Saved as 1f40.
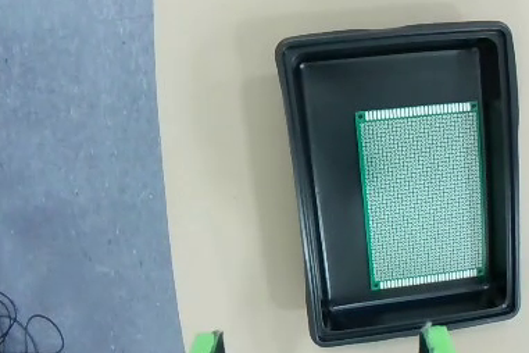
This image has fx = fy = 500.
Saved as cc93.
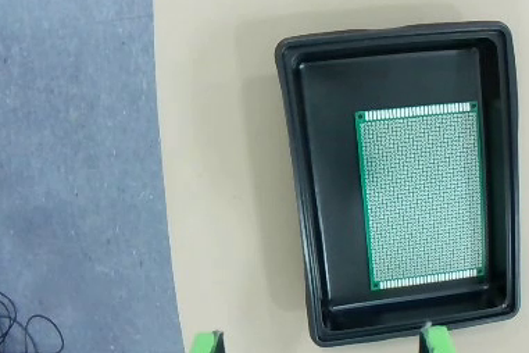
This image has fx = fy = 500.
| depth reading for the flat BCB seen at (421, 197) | 0.32 m. |
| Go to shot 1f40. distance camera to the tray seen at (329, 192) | 0.32 m. |
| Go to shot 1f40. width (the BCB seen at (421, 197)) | 0.08 m. |
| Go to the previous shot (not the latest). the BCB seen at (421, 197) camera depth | 0.32 m. |
